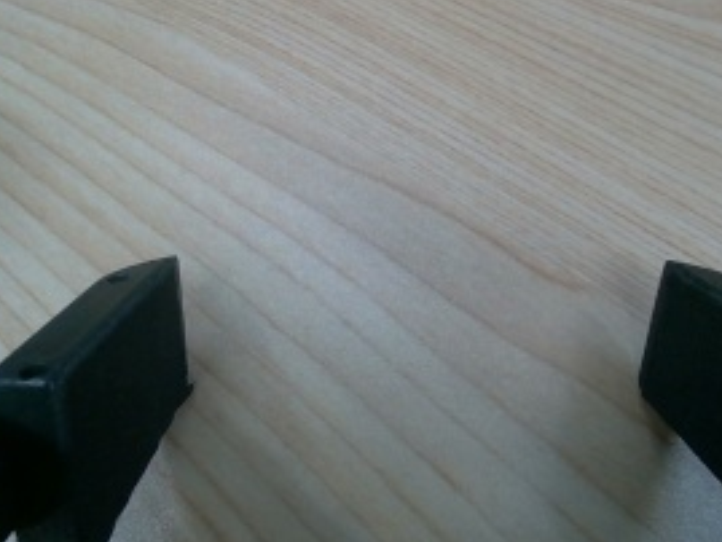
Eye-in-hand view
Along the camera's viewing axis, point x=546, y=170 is 0.122 m out.
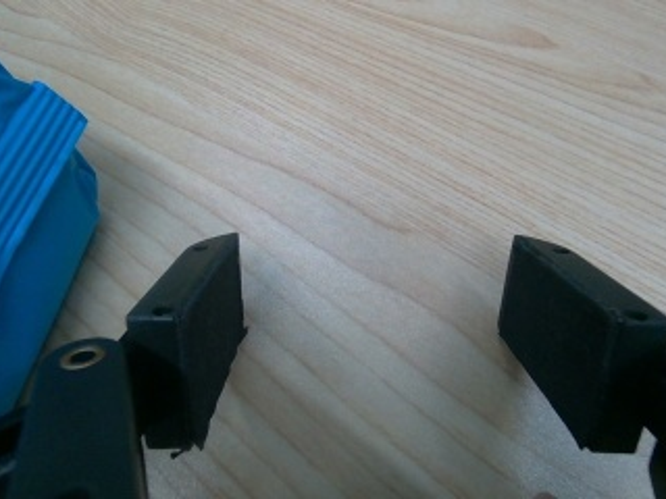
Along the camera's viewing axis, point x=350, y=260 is 0.113 m out.
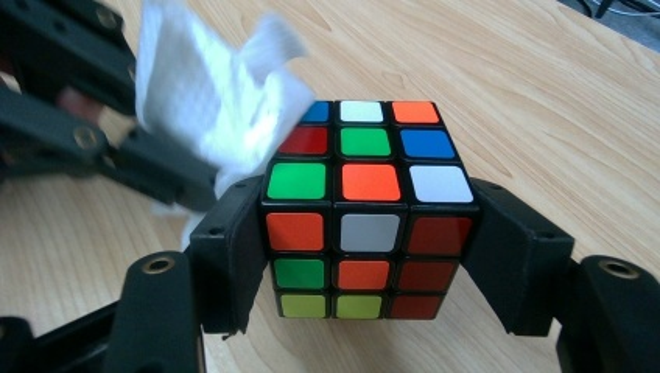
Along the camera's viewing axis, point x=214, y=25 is 0.274 m out.
